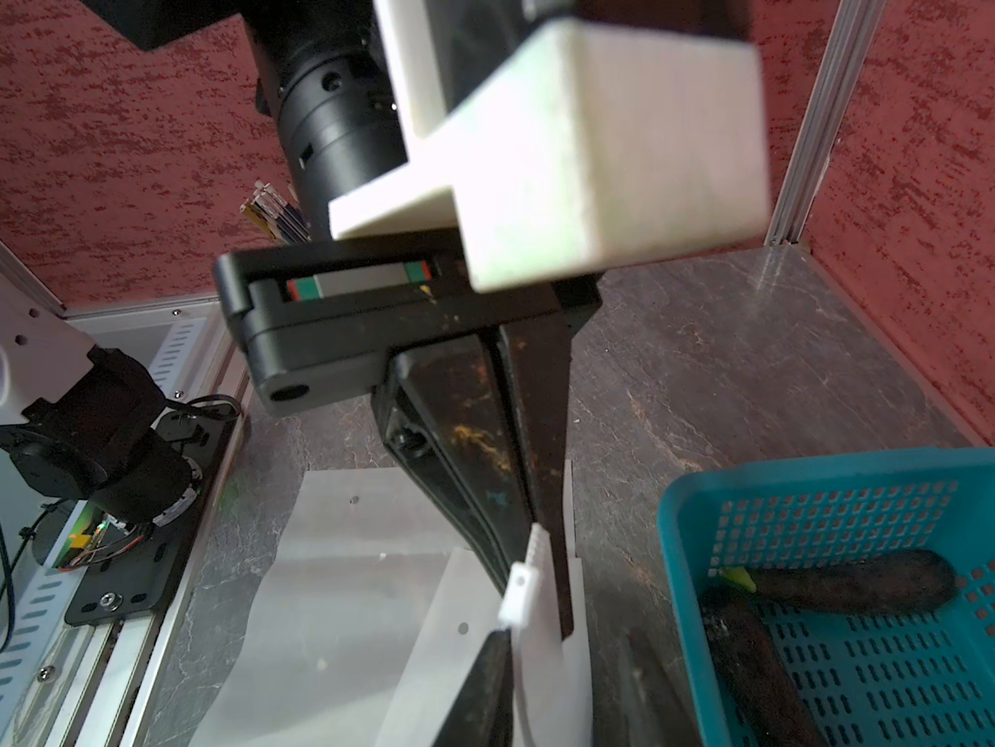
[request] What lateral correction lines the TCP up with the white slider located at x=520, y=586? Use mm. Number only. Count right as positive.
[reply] -11
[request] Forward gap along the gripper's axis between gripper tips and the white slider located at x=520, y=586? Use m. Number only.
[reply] 0.011
